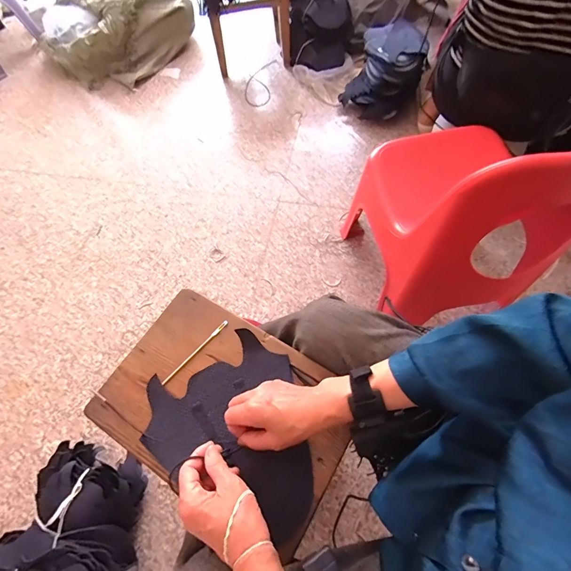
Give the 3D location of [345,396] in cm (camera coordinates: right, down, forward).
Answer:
(6.5, 11.9, 36.4)

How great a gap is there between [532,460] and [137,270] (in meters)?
1.041

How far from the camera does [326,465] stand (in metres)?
0.426

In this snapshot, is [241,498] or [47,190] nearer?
[241,498]

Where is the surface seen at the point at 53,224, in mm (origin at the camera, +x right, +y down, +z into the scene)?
(-789, -208, 1150)

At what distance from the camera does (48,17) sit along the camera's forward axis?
1.415m

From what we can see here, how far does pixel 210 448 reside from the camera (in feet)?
1.308

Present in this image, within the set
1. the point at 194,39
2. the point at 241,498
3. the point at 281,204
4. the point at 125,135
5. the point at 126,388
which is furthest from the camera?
the point at 194,39

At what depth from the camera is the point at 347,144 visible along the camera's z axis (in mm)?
1239

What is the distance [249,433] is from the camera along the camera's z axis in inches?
15.91

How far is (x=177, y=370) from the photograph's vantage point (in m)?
0.488

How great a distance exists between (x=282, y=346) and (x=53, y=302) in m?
0.868

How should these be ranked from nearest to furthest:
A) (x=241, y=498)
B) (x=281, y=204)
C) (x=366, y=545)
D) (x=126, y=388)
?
(x=241, y=498) → (x=366, y=545) → (x=126, y=388) → (x=281, y=204)

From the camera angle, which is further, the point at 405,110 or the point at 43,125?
the point at 43,125

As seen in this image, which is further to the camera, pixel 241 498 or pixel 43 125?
pixel 43 125

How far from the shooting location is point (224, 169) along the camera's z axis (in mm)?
1228

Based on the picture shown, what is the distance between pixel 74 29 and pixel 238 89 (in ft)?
2.444

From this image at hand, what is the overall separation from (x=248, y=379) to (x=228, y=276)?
58.3cm

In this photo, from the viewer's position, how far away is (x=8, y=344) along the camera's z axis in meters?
0.962

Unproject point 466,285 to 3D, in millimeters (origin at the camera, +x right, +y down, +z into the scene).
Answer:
(345, 0, 642)

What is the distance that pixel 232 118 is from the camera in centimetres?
136.4

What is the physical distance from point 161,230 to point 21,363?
0.542m

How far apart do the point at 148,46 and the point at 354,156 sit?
1.056 m
